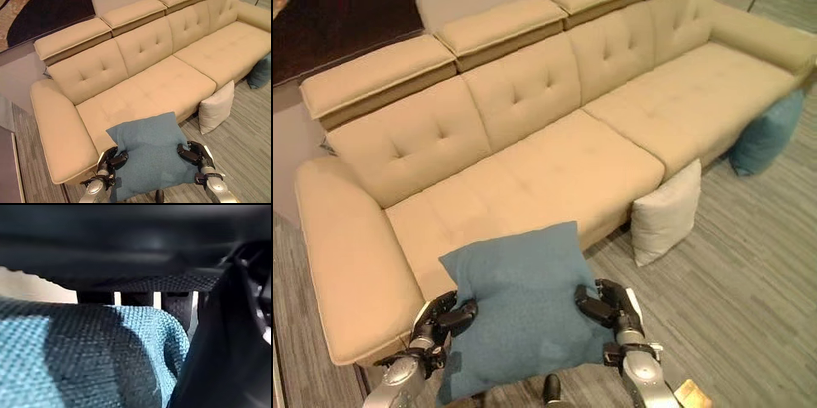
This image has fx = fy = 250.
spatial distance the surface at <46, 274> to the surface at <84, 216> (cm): 2.7
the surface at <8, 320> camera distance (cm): 7.0
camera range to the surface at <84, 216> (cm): 5.6
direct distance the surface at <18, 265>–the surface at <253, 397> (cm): 7.1
